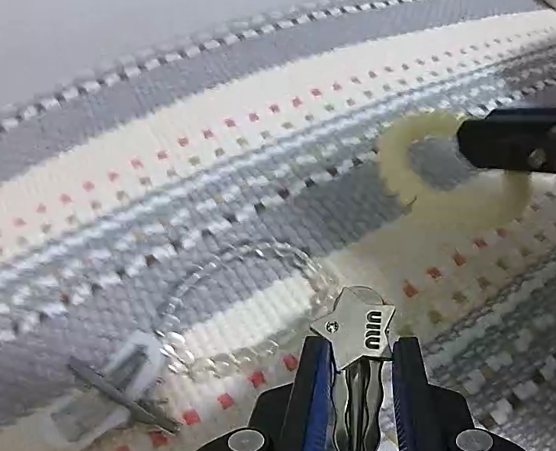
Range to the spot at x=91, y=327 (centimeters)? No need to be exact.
About 17 cm.

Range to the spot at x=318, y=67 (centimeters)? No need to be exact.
About 26 cm.

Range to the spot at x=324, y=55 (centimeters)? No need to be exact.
About 27 cm.

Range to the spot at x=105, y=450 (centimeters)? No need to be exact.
About 13 cm.

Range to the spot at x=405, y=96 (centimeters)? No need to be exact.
About 25 cm.

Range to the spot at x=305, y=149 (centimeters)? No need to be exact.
About 22 cm.

